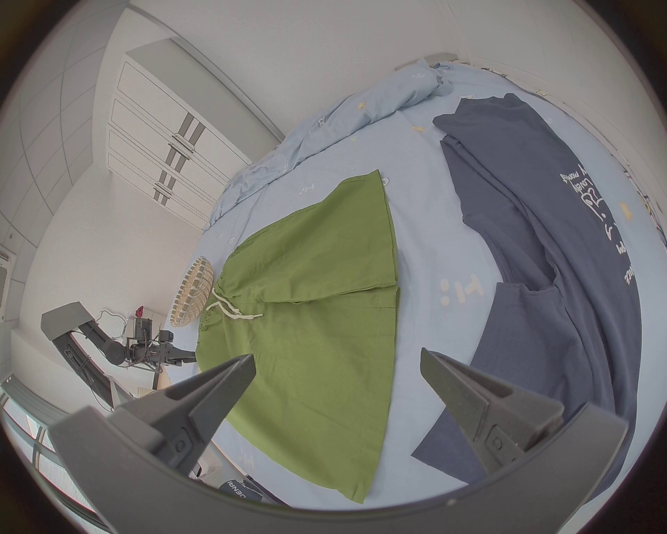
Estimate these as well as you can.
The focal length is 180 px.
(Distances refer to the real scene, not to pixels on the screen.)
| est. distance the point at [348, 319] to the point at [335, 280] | 5.4 cm |
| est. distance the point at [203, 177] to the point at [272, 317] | 178.3 cm |
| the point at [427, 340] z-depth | 17.0 cm |
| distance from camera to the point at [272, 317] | 30.8 cm |
